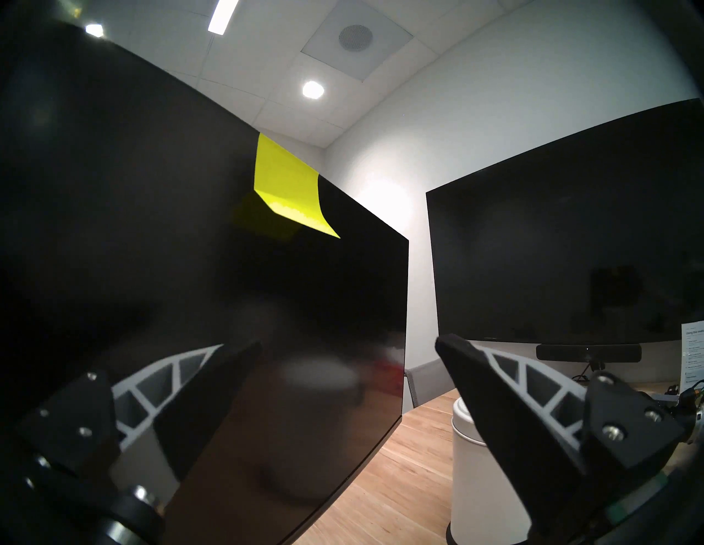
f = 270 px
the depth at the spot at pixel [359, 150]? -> 102.3 inches
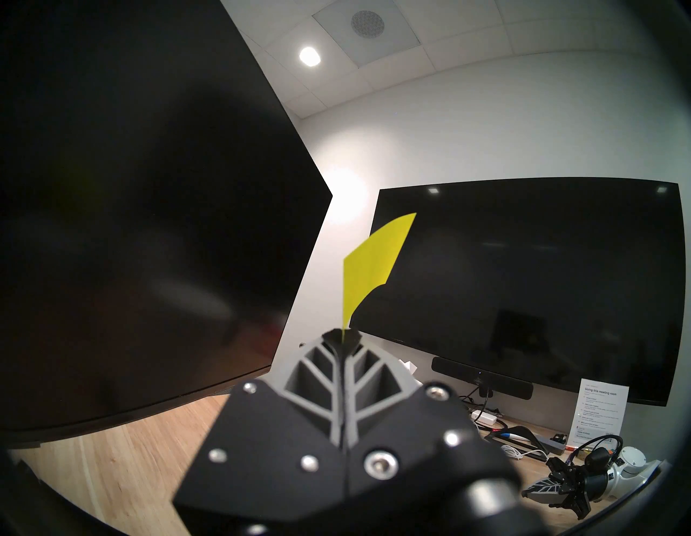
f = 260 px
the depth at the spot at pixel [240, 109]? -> 8.9 inches
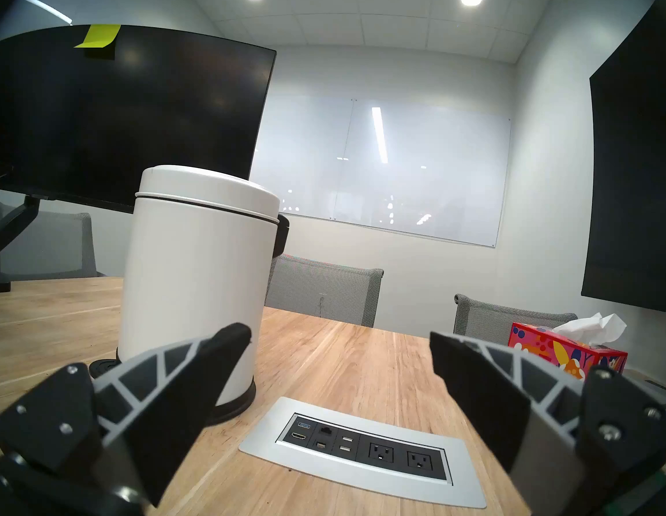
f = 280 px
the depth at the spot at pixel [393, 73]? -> 100.9 inches
